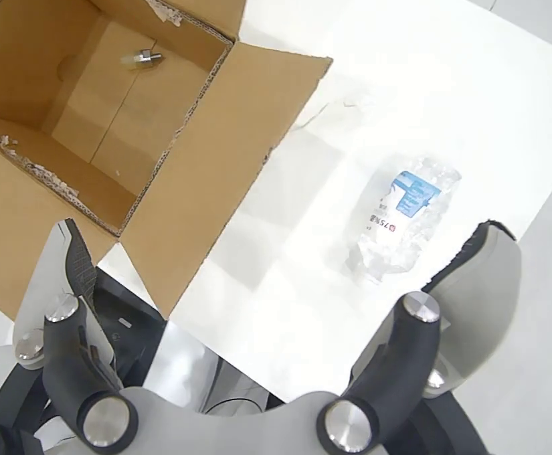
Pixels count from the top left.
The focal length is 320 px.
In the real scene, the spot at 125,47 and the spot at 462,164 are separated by 0.52 metres, point to point.
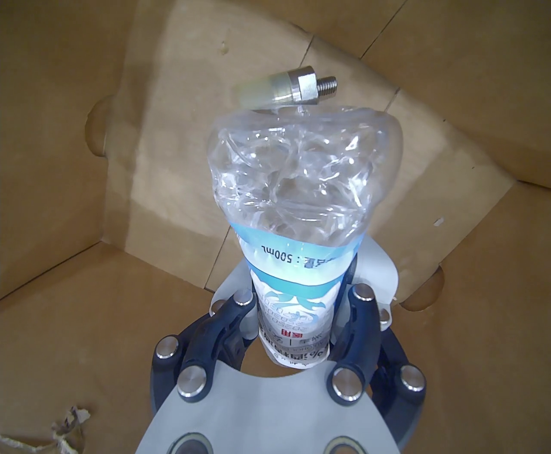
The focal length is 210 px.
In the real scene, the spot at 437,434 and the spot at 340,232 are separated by 0.16 metres, point to point.
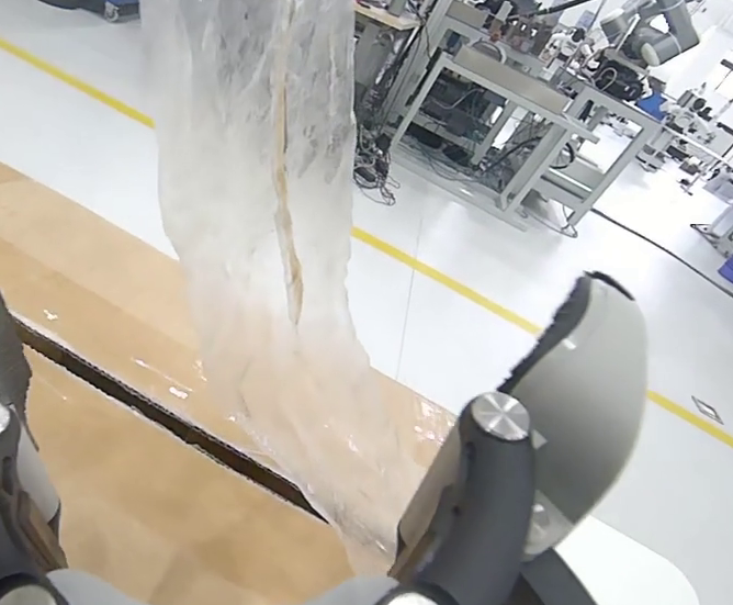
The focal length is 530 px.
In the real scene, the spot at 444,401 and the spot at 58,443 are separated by 1.58 metres, point to point.
